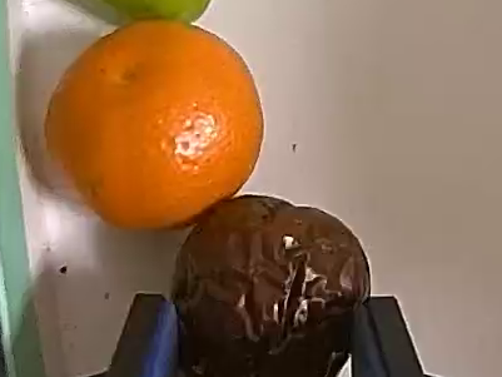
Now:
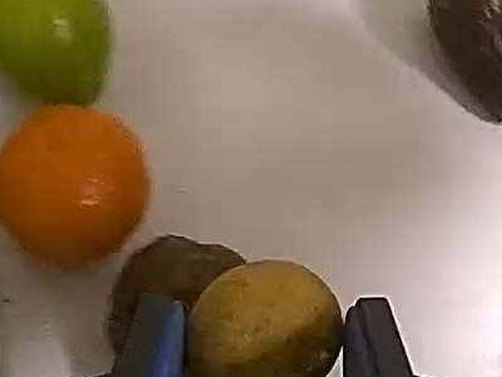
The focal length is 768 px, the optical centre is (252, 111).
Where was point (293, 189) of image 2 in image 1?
[432, 154]
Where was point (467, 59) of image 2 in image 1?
out of view
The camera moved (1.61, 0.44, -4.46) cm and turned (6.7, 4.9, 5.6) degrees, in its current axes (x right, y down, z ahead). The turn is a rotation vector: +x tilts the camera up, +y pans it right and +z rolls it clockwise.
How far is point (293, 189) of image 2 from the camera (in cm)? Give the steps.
In image 1: (432, 154)
Lens distortion: small
Without the rotation = (432, 154) rotated by (-6.7, -4.9, -5.6) degrees = (373, 229)
Parallax in x = 373 - 293 = 80 px
Pixels from centre = 373 - 252 = 121 px
Depth = (focal length * move right - pixels from centre * move ahead) / parallax = (768 * 1.61 - 121 * (-4.46)) / 80 = (1236.48 - (-539.66)) / 80 = 1776.14 / 80 = 22.2 cm
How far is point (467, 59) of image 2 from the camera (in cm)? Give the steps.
In image 1: out of view, so can't triangulate
Depth by eye ≈ 23.9 cm
